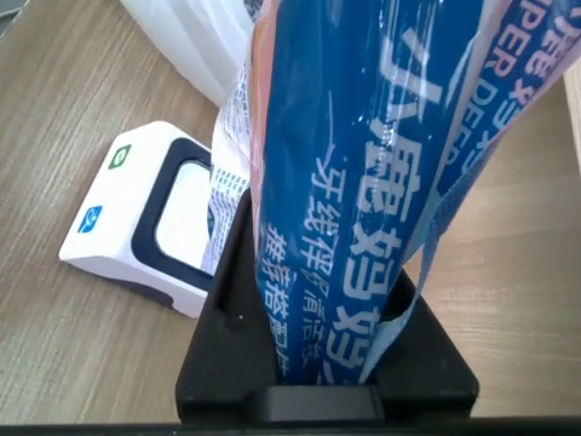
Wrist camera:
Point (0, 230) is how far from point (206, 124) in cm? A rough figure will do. About 18 cm
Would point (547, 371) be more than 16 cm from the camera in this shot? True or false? True
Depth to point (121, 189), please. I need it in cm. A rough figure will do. About 22 cm
